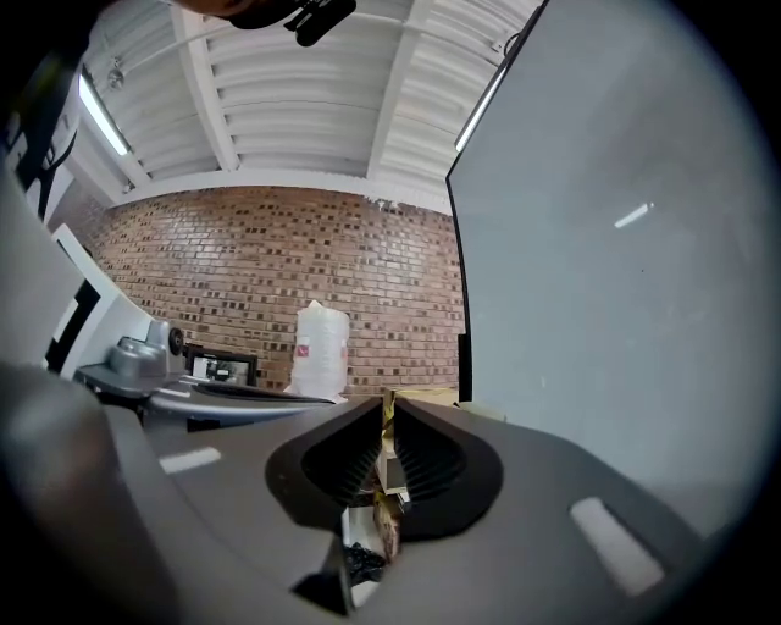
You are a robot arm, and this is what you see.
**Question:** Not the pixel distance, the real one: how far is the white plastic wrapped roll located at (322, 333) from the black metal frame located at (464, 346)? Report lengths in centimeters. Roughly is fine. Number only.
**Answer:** 64

